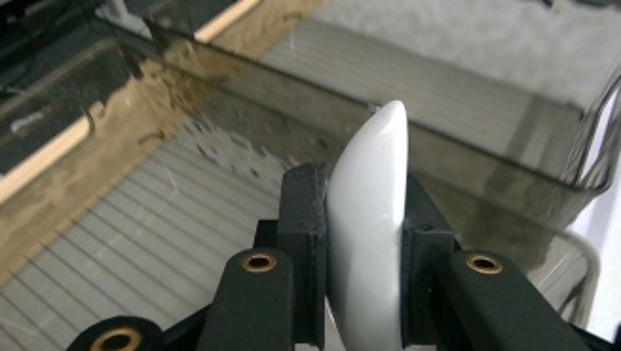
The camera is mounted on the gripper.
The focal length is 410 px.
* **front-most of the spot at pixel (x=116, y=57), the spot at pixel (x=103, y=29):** The spot at pixel (x=116, y=57)
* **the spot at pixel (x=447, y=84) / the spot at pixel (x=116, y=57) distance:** 0.226 meters
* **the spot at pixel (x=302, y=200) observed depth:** 0.091 meters
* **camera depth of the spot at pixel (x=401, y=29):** 0.327 meters
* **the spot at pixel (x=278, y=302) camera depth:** 0.062 meters
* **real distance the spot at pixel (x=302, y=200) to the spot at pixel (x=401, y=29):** 0.276 meters
